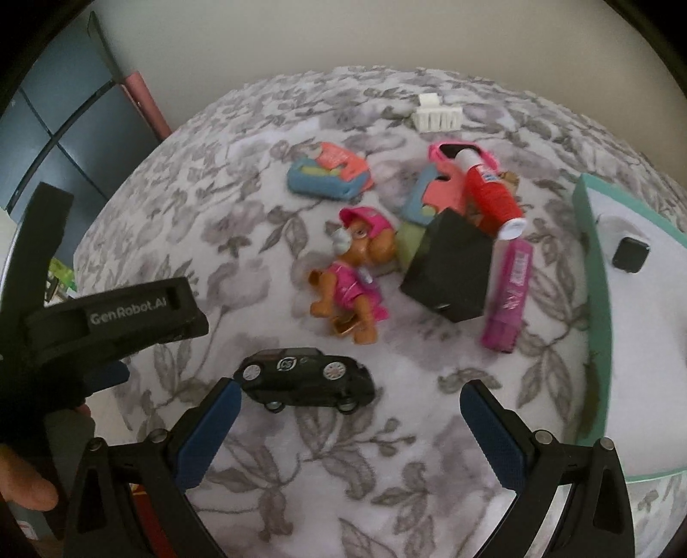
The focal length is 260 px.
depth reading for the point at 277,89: 0.425 metres
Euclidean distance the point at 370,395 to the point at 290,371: 0.041 metres
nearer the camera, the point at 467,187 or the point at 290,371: The point at 290,371
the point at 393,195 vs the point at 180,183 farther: The point at 180,183
